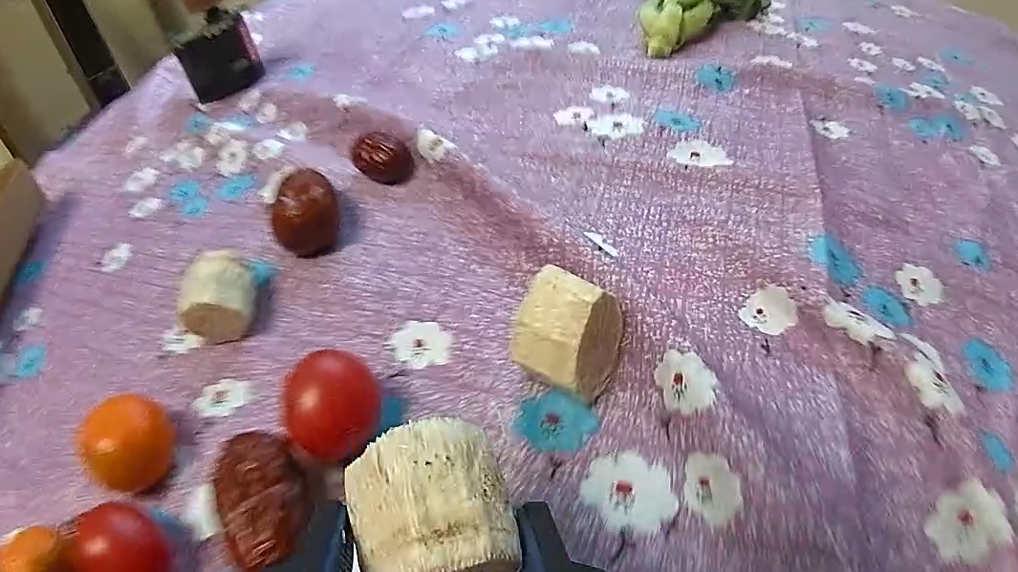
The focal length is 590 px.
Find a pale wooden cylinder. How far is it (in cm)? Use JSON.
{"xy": [437, 534], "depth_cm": 10.0}
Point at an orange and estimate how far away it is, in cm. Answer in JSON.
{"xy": [128, 434], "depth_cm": 17.1}
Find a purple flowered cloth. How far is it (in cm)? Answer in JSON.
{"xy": [882, 426], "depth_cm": 13.1}
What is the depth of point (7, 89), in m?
1.532
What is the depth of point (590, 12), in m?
0.344
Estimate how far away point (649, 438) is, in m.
0.155
